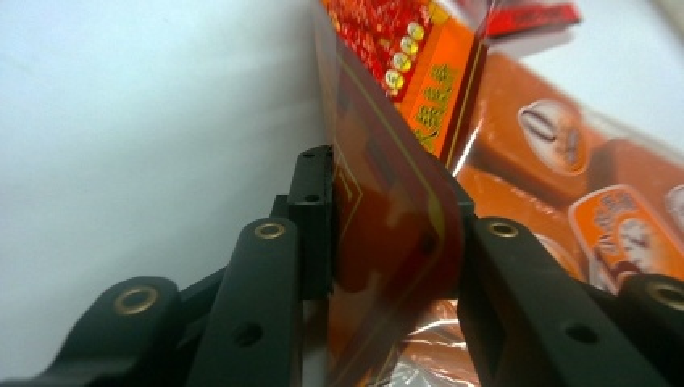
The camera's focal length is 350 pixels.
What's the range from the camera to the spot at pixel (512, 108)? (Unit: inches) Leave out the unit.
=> 6
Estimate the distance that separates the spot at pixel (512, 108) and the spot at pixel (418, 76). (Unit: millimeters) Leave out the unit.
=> 41
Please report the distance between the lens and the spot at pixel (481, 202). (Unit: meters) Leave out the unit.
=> 0.12
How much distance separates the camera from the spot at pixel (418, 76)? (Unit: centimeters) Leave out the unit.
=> 14
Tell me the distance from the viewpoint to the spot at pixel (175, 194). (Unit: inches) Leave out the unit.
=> 4
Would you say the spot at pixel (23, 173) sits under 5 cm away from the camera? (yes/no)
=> No.
